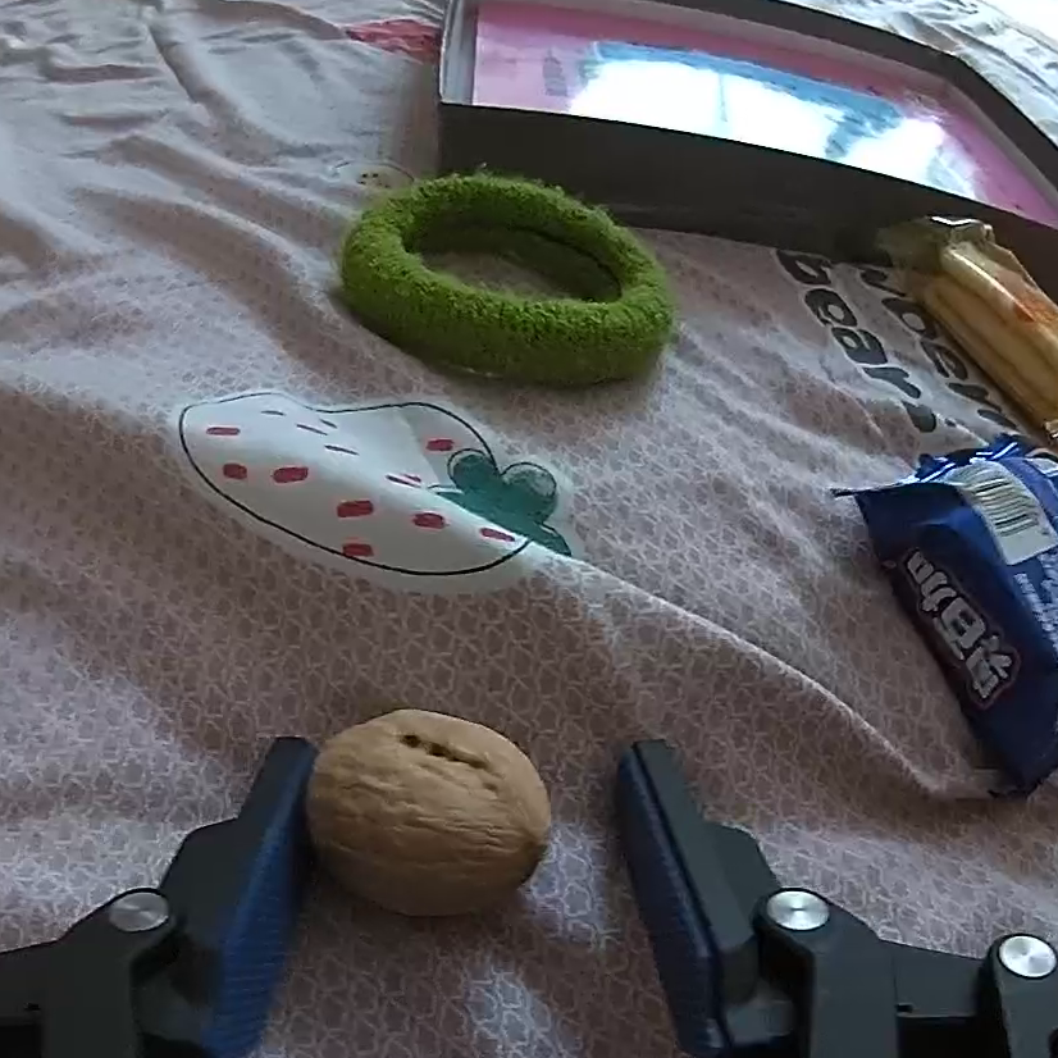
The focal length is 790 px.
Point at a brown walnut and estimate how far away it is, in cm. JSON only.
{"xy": [431, 811], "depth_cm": 9.7}
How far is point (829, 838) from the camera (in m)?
0.112
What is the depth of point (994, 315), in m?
0.188
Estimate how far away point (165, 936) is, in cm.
7.0
